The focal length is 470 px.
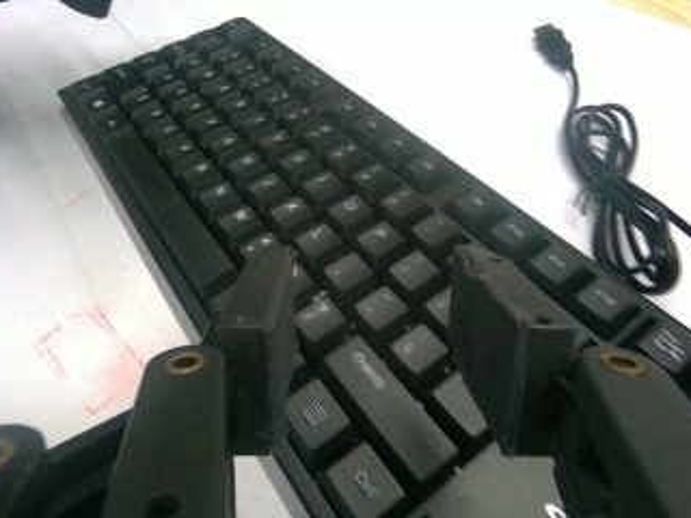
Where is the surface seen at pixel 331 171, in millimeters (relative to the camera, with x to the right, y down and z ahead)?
(-6, -39, 209)

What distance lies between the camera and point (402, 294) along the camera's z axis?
0.16 meters

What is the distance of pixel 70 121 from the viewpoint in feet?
0.88

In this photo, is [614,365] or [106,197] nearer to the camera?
[614,365]

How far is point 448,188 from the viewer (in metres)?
0.20

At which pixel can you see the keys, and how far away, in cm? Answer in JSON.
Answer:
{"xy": [307, 182], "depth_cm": 19.8}

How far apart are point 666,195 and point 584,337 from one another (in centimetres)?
11.9

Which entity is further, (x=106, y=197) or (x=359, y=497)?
(x=106, y=197)

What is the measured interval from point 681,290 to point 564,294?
64 millimetres

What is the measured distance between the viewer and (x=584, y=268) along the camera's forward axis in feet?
0.54

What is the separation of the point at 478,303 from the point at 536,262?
0.09m

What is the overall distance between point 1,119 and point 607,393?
33.5 cm

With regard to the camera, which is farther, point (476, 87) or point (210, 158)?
point (476, 87)

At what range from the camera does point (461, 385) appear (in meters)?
0.14

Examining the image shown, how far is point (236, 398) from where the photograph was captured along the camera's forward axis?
2.87 inches

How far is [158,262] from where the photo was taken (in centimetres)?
18.5

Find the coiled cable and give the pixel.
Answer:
(618, 206)

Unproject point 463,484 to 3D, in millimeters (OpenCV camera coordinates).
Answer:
(32, 61, 127)

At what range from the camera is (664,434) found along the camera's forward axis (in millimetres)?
55
